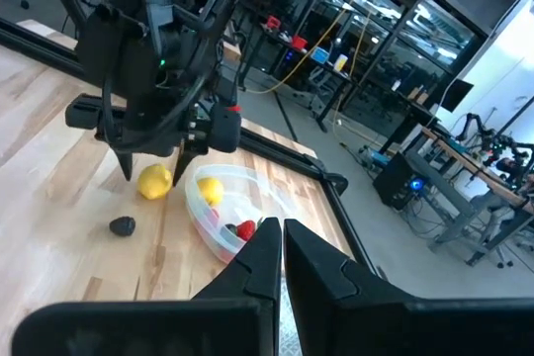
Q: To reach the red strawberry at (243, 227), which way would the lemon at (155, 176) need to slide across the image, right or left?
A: right
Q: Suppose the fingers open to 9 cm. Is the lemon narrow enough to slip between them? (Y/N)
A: Y
